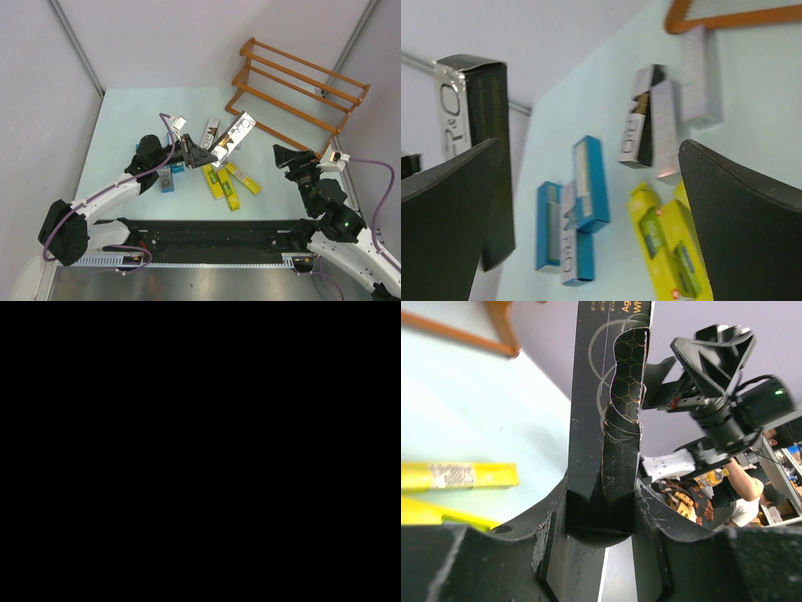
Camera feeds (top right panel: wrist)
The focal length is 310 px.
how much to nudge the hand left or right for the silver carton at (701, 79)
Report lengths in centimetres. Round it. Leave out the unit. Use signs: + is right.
16
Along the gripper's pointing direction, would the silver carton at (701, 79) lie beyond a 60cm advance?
no
